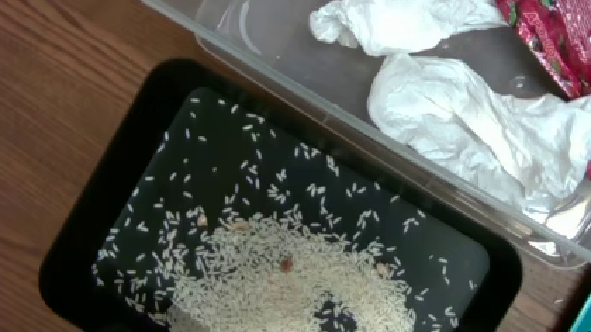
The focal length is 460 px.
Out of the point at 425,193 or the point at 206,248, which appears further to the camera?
the point at 206,248

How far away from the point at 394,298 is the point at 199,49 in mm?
226

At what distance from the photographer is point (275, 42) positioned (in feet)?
1.094

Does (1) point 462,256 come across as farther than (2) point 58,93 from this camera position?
No

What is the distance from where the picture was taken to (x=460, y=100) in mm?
289

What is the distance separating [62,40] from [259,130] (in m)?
0.165

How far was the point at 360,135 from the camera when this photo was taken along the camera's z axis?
0.309 metres

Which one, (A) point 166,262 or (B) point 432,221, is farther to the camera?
(A) point 166,262

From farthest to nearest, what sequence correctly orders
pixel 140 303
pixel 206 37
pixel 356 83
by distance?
pixel 140 303
pixel 356 83
pixel 206 37

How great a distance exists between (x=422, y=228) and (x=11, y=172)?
30.5cm

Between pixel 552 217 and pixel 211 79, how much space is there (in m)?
0.254

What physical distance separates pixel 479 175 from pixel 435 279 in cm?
7.8

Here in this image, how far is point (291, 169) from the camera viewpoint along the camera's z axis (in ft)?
1.074

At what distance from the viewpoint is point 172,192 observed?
0.342 meters

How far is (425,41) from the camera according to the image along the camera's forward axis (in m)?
0.288

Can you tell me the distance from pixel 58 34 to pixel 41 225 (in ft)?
0.468

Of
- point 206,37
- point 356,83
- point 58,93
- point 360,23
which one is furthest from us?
point 58,93

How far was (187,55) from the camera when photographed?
1.143 ft

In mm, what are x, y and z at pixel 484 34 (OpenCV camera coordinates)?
(129, -90, 301)

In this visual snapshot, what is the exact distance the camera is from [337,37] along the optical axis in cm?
29.7

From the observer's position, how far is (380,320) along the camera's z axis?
1.011 ft

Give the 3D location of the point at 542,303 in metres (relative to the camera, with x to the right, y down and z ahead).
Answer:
(0.170, 0.095, 0.291)

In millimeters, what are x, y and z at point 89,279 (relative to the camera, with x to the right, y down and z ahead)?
(-147, 82, 348)
